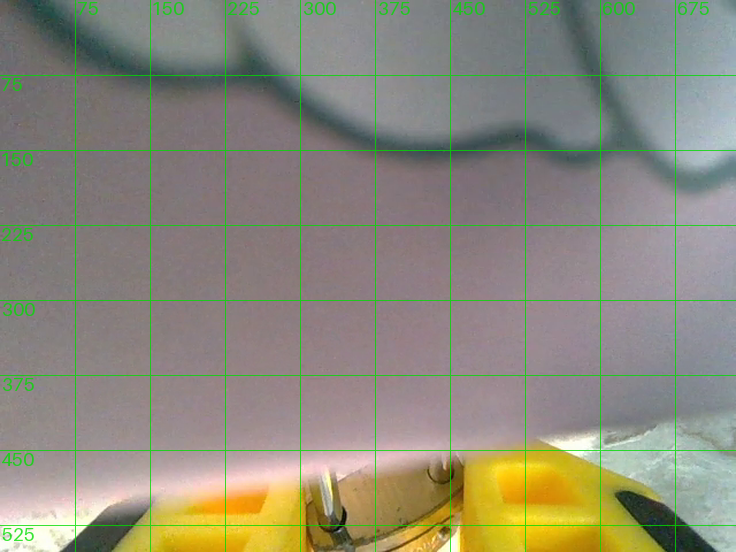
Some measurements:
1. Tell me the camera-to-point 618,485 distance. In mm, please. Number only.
64
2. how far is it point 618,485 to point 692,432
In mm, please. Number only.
114
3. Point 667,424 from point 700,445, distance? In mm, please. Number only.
22
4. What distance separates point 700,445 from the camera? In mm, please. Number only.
152
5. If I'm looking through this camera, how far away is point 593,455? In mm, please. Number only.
132
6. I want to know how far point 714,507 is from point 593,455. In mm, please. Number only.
70
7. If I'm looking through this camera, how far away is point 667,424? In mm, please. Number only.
143
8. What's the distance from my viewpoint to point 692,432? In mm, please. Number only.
149
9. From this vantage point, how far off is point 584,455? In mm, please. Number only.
130
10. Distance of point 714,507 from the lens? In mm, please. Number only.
159
